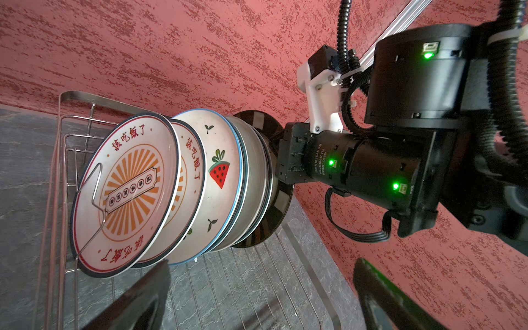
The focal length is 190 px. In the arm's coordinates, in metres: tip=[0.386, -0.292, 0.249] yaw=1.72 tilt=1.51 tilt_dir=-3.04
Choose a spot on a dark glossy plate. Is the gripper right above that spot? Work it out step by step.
Dark glossy plate: at (268, 228)
Going straight down, the gripper lands: below the picture
Error right in the picture ≈ 0.088 m
Error up in the picture ≈ 0.136 m
Picture right, in the arm's axes = (cos(yaw), sin(yaw)) = (cos(1.72), sin(1.72)) = (-0.149, 0.989)
Picture up, in the arm's axes = (-sin(yaw), cos(yaw)) = (-0.989, -0.149)
Move = error right · picture right + error up · picture up = 0.088 · (-0.149, 0.989) + 0.136 · (-0.989, -0.149) = (-0.148, 0.067) m
Goal = tip + move = (0.386, -0.292) + (-0.148, 0.067) = (0.238, -0.225) m
Length of the move = √((-0.148)² + 0.067²) = 0.162 m
Lined up (within 0.02 m)? 0.162 ≥ 0.02, so no
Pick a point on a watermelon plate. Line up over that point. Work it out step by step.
Watermelon plate: at (219, 171)
Going straight down, the gripper lands: below the picture
Error right in the picture ≈ -0.017 m
Error up in the picture ≈ 0.151 m
Picture right, in the arm's axes = (cos(yaw), sin(yaw)) = (cos(1.72), sin(1.72)) = (-0.149, 0.989)
Picture up, in the arm's axes = (-sin(yaw), cos(yaw)) = (-0.989, -0.149)
Move = error right · picture right + error up · picture up = -0.017 · (-0.149, 0.989) + 0.151 · (-0.989, -0.149) = (-0.147, -0.039) m
Goal = tip + move = (0.386, -0.292) + (-0.147, -0.039) = (0.239, -0.331) m
Length of the move = √((-0.147)² + (-0.039)²) = 0.152 m
Already lined up (within 0.02 m)? 0.152 ≥ 0.02, so no
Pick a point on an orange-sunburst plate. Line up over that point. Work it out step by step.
Orange-sunburst plate: at (125, 194)
Going straight down, the gripper lands: below the picture
Error right in the picture ≈ -0.097 m
Error up in the picture ≈ 0.120 m
Picture right, in the arm's axes = (cos(yaw), sin(yaw)) = (cos(1.72), sin(1.72)) = (-0.149, 0.989)
Picture up, in the arm's axes = (-sin(yaw), cos(yaw)) = (-0.989, -0.149)
Move = error right · picture right + error up · picture up = -0.097 · (-0.149, 0.989) + 0.120 · (-0.989, -0.149) = (-0.104, -0.114) m
Goal = tip + move = (0.386, -0.292) + (-0.104, -0.114) = (0.282, -0.406) m
Length of the move = √((-0.104)² + (-0.114)²) = 0.154 m
Already lined up (within 0.02 m)? 0.154 ≥ 0.02, so no
